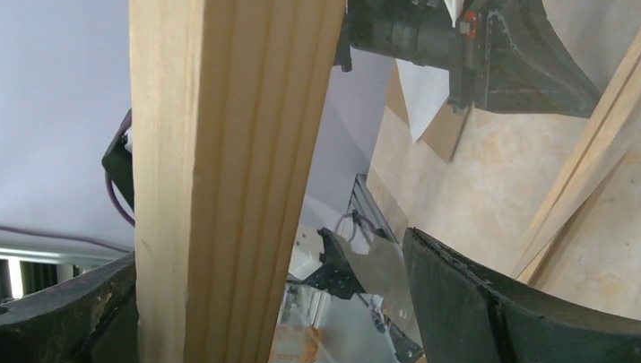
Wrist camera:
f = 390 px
i need the depth for the spot at (380, 133)
Use m. No need to be exact. Reply in plain English.
The spot at (380, 133) sits about 0.79 metres away.
So how far away from us is the spot at (486, 242) in this picture in m? No need to be exact. Reply in plain English.
It's roughly 0.42 metres from the lens.
Work out how far the spot at (178, 1) is from the camera's viewpoint. Use m. No need to be exact. Reply in plain English.
I'd say 0.05 metres.
How far is the spot at (312, 213) from where the picture was taken in m? No need to be exact. Reply in plain English.
About 0.92 metres from the camera.
Please verify whether the lens is less than 0.39 metres from the spot at (439, 220). Write 1 for yes and 0 for no.
0
What's the depth of the spot at (76, 256) in this frame in m? No need to be exact. Reply in plain English.
That's 0.83 metres.
Next, the distance between the spot at (312, 213) and the spot at (178, 1). Use m. No need to be exact. Reply in plain English.
0.87 metres or so.
Range to the spot at (260, 239) in m? No need to be exact. Reply in plain English.
About 0.08 metres.
